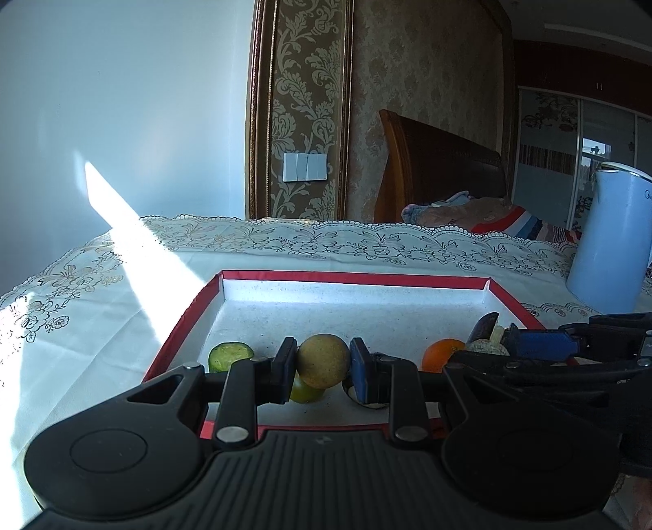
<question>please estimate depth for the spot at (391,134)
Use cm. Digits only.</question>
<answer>115.8</answer>
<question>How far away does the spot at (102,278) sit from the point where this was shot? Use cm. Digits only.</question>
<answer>34.6</answer>
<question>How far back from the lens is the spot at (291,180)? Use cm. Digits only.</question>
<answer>92.0</answer>
